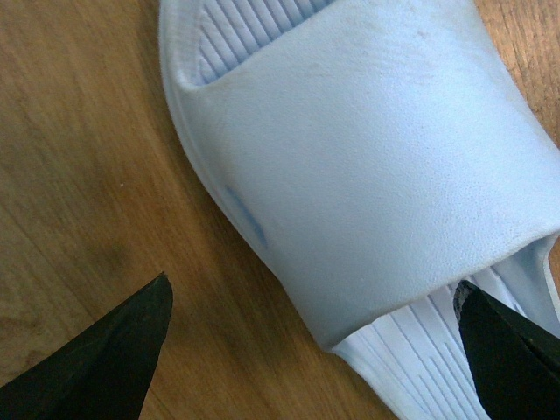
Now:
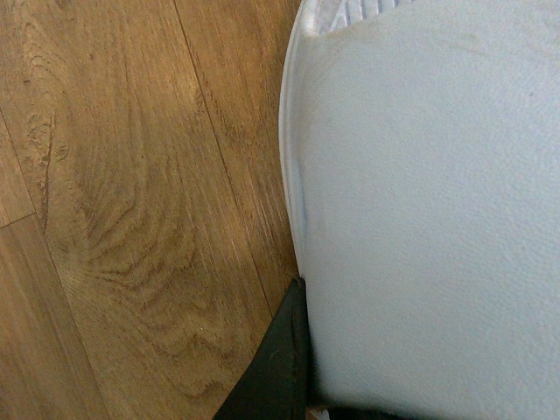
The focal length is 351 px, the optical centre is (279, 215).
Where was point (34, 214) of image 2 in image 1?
out of view
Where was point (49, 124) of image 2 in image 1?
out of view
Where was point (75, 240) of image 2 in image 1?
out of view
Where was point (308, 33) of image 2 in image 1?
moved
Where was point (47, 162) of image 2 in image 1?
out of view
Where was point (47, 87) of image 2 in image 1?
out of view
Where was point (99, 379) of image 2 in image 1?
out of view
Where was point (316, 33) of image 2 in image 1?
moved
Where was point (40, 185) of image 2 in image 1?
out of view
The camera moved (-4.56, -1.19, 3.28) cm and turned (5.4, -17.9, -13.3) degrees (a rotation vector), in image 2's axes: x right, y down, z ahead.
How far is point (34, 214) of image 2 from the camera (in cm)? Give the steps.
Match in image 1: out of view, so can't triangulate
Depth ≈ 16.1 cm
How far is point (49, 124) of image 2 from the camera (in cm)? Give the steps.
Match in image 1: out of view, so can't triangulate
Depth ≈ 15.0 cm
